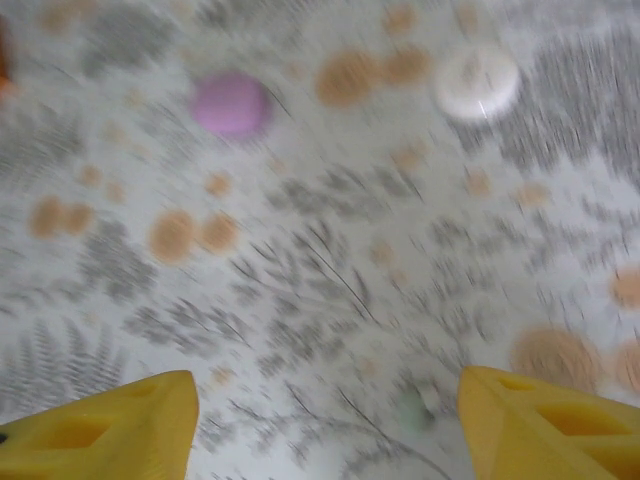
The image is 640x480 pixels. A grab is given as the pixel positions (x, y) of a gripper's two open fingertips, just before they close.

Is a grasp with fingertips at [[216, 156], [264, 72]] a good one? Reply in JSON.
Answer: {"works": true}

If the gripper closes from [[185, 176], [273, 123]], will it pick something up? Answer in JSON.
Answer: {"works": false, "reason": "slips"}

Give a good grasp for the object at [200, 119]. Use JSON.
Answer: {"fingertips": [[195, 141], [279, 80]]}

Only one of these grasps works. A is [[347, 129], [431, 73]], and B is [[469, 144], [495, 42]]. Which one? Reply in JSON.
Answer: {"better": "B", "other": "finger_hits_object"}

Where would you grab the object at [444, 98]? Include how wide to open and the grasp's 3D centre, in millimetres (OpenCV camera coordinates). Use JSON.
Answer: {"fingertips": [[417, 96], [536, 86]], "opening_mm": 68, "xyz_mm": [92, -90, 237]}

